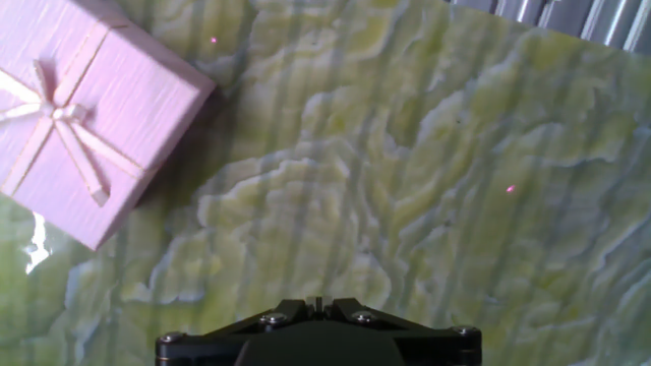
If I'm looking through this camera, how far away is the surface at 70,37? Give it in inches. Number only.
12.2
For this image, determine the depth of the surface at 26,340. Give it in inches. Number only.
18.3
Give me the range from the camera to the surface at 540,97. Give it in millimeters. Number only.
403
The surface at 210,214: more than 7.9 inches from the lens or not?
Yes.
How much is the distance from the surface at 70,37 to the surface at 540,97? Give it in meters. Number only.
0.370
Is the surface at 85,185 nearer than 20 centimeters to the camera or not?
No.
